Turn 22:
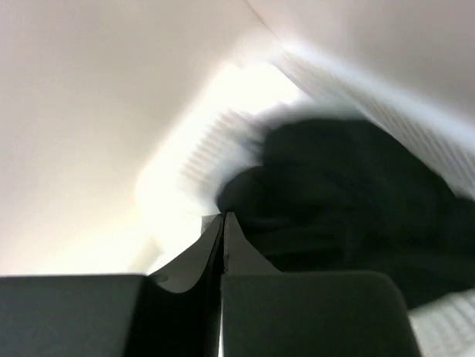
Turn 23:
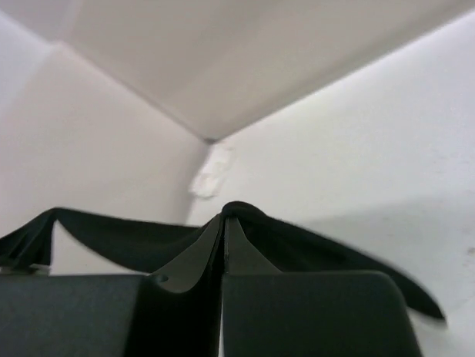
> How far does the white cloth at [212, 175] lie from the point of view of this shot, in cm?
The white cloth at [212, 175] lies at roughly 91.3 cm from the camera.
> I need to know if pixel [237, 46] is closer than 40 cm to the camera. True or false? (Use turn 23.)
false
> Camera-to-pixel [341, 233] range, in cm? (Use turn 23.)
From where the picture was taken, pixel [341, 233] is about 49.5 cm away.
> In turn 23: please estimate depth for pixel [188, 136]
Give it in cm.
As far as I can tell, pixel [188, 136] is 111.7 cm from the camera.
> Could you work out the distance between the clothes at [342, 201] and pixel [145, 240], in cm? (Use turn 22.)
The distance from the clothes at [342, 201] to pixel [145, 240] is 33.0 cm.
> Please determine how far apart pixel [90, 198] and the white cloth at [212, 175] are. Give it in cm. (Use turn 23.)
Taking depth into account, pixel [90, 198] and the white cloth at [212, 175] are 34.8 cm apart.
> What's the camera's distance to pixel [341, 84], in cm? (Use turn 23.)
In camera coordinates, pixel [341, 84] has a depth of 67.1 cm.
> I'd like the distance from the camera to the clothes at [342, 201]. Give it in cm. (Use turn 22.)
Along the camera's viewing axis, the clothes at [342, 201] are 29.5 cm out.
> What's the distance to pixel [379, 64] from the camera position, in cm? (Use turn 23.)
Along the camera's viewing axis, pixel [379, 64] is 61.1 cm out.
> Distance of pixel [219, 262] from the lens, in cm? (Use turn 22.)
Looking through the camera, pixel [219, 262] is about 8.7 cm away.
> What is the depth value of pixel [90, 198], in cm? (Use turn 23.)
From where the picture was taken, pixel [90, 198] is about 83.4 cm away.
